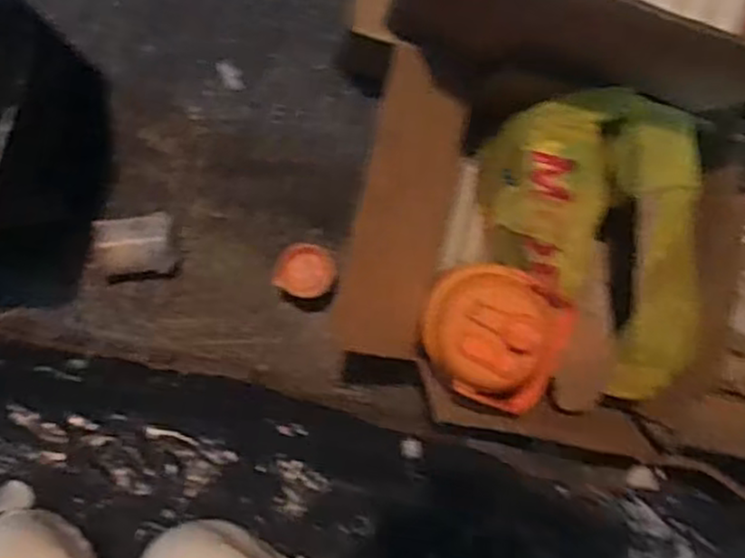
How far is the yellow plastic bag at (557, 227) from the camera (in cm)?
76.5
